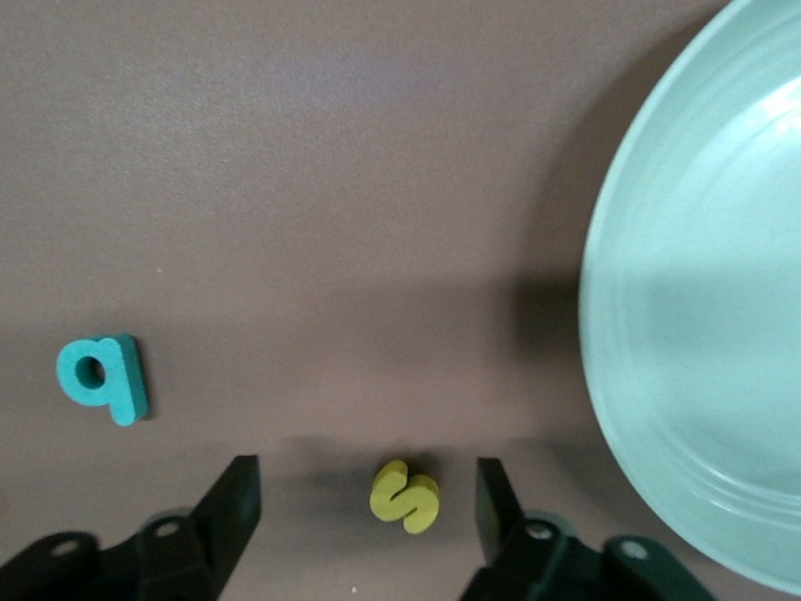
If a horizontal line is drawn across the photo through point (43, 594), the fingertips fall above it.
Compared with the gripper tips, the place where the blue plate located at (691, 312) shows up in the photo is higher.
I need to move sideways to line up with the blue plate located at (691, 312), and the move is 10.6 cm right.
